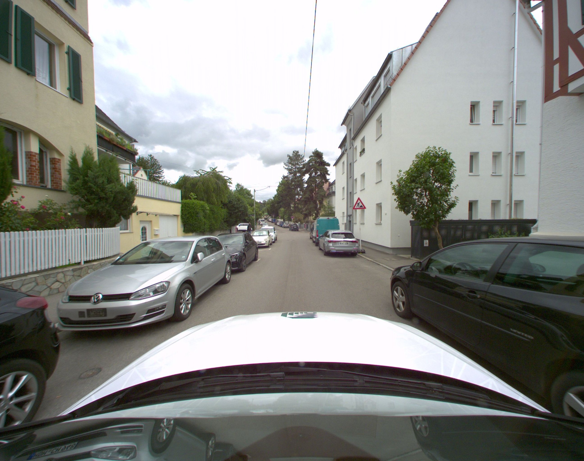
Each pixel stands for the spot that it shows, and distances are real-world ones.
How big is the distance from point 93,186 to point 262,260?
22.6ft

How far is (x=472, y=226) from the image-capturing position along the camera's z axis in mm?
10521

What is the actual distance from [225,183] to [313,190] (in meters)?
28.7

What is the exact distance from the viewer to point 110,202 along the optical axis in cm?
727

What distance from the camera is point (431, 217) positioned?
8.96 meters

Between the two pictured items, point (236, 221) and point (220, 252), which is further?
point (236, 221)

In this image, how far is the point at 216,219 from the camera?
62.3ft

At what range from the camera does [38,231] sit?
4.91 metres

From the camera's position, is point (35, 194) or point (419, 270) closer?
point (419, 270)

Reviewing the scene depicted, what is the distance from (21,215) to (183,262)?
4.29 m

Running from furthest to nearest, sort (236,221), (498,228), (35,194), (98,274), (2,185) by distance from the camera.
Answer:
(236,221) → (498,228) → (35,194) → (2,185) → (98,274)

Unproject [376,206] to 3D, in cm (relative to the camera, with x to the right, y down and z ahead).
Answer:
(542, -152, 1475)

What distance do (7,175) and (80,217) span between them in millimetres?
3435

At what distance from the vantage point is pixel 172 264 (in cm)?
399

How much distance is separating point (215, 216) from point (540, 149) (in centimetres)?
1846

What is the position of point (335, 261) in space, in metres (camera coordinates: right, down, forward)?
(1.86, 1.49, 10.25)

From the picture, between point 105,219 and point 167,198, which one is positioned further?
point 167,198

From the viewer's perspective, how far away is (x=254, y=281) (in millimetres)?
6665

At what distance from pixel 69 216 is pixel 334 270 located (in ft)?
27.9

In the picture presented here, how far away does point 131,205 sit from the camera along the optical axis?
7909 millimetres

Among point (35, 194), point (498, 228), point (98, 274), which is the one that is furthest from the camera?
point (498, 228)

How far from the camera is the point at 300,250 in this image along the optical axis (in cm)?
1490

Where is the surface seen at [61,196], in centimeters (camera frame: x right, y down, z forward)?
(-770, -105, 717)
